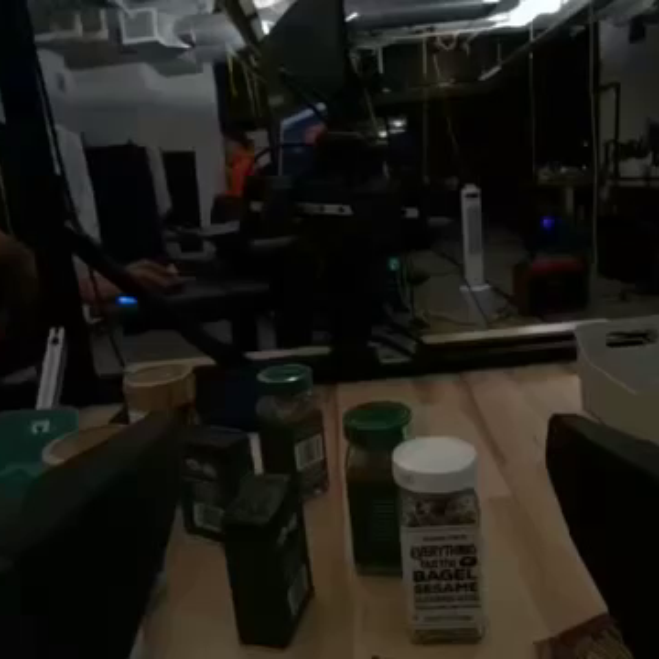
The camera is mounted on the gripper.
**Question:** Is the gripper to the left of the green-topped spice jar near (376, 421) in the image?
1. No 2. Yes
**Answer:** 2.

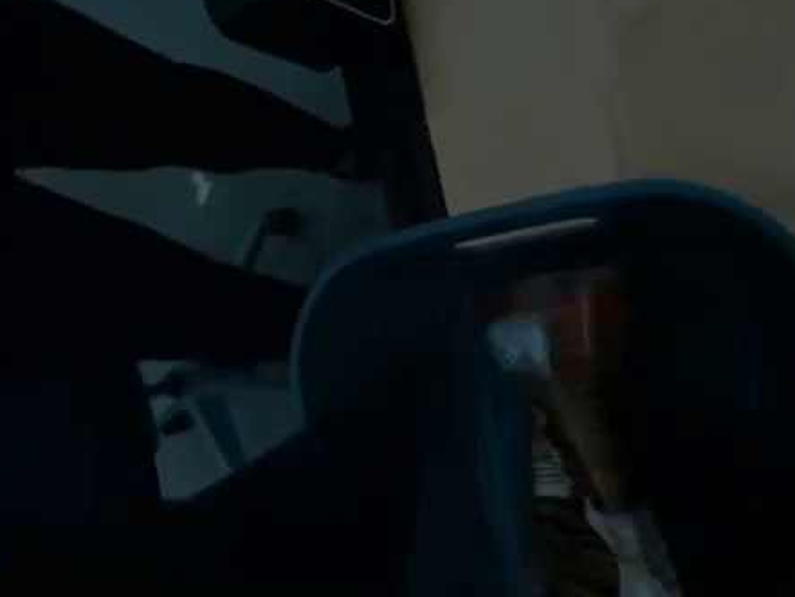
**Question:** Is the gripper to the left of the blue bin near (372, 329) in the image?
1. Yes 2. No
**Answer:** 2.

